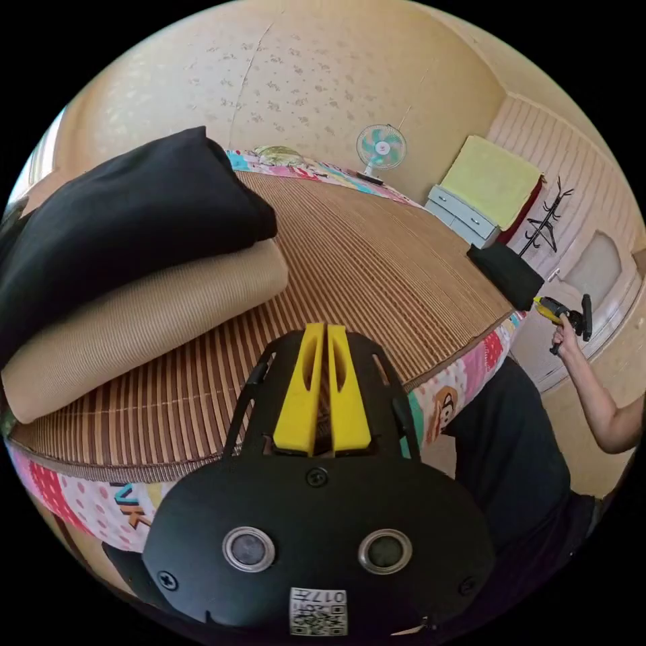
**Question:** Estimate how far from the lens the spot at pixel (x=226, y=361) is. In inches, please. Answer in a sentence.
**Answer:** The spot at pixel (x=226, y=361) has a depth from the camera of 5.6 inches.

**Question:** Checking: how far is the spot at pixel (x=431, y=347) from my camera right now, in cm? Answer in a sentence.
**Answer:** The distance between the lens and the spot at pixel (x=431, y=347) is 22.6 centimeters.

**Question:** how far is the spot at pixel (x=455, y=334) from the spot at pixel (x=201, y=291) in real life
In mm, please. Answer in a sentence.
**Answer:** The distance from the spot at pixel (x=201, y=291) to the spot at pixel (x=455, y=334) is 329 millimeters.

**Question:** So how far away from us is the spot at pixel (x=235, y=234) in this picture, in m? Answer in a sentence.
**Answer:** The spot at pixel (x=235, y=234) is at a depth of 0.112 meters.

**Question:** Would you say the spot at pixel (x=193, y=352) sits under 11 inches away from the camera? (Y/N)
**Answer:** Y

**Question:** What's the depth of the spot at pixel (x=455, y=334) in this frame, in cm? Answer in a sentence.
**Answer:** The spot at pixel (x=455, y=334) sits 26.0 centimeters from the camera.

